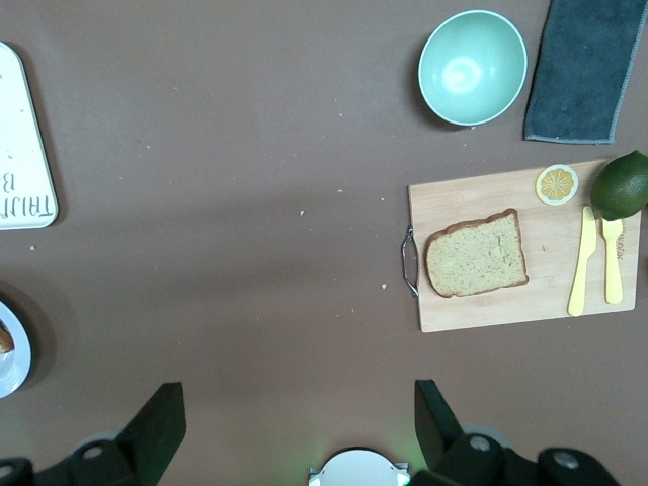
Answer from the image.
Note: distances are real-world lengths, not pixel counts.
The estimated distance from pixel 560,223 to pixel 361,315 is 32.6 cm.
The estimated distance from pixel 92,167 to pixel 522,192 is 63.8 cm.
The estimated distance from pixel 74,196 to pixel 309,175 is 36.7 cm.
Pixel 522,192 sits 55.9 cm from the camera.
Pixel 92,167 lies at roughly 58.8 cm from the camera.
